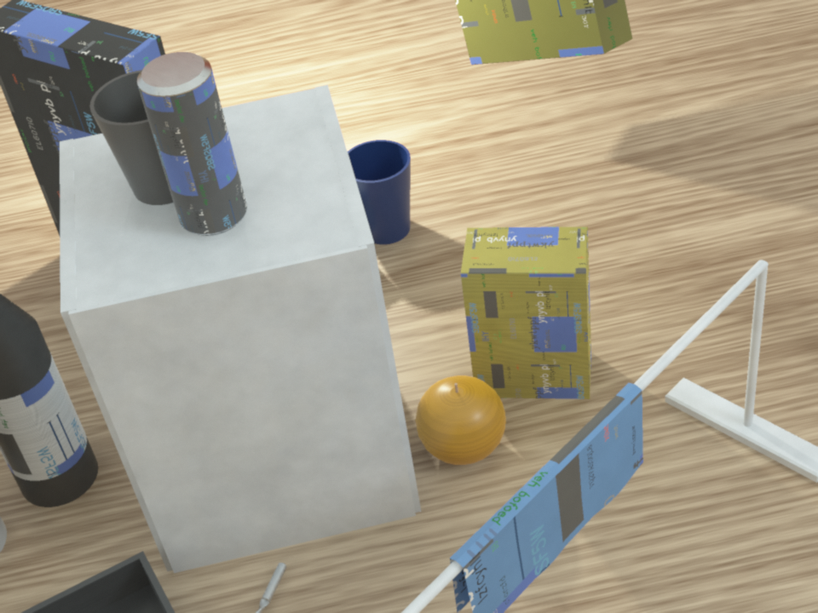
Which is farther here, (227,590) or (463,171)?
(463,171)

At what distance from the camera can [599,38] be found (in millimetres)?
1339

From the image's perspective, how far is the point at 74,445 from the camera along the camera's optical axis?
119.9cm

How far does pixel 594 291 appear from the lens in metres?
1.35

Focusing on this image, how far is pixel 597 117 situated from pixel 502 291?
1.612 ft

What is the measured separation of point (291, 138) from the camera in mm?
1063

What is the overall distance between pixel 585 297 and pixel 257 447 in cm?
32.0

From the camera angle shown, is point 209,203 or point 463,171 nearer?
point 209,203

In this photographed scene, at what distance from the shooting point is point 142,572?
1128mm

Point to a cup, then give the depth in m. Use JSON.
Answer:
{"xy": [385, 193], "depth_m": 1.388}

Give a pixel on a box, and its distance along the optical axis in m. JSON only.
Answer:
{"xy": [529, 310], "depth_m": 1.172}

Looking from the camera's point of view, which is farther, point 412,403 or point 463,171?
point 463,171

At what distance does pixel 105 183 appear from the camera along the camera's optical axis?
1.05m

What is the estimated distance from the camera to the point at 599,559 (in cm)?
111.0

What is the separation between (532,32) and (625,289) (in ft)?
0.97

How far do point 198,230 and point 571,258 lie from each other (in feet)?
1.15

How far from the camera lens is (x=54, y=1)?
1.95m

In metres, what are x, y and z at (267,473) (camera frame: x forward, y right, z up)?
(1.090, -0.119, -0.141)

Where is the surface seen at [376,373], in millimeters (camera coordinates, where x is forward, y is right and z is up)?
(1037, -26, -54)
